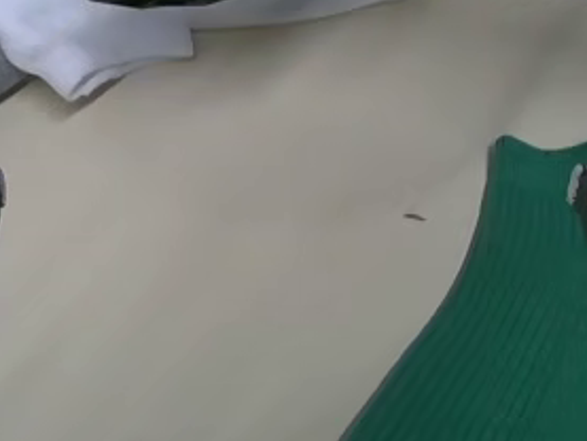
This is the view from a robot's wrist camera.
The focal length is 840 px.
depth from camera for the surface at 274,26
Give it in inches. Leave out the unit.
13.5
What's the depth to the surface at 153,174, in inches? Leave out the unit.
11.3
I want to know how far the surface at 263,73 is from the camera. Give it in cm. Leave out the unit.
32.6
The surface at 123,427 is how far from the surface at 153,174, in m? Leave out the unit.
0.090
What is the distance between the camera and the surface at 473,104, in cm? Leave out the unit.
33.4
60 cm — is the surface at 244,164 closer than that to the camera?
Yes.
